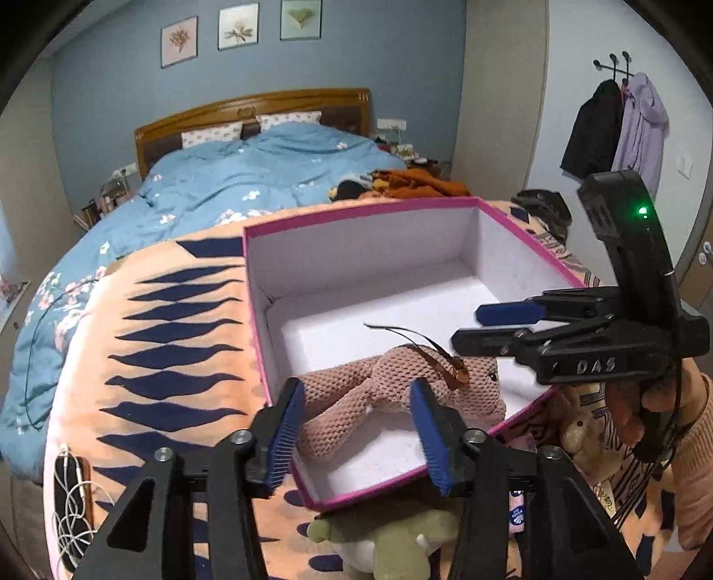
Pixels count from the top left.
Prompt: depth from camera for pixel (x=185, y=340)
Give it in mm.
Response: Approximately 262 mm.

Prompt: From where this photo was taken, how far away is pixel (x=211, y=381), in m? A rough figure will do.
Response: It's about 0.23 m away.

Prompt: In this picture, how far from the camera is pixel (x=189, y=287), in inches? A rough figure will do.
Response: Estimated at 13 in.

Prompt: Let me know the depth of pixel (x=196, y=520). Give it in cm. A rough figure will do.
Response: Maybe 14 cm.

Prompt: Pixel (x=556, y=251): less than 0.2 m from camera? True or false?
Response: False.

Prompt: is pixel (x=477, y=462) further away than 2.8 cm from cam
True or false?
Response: True.

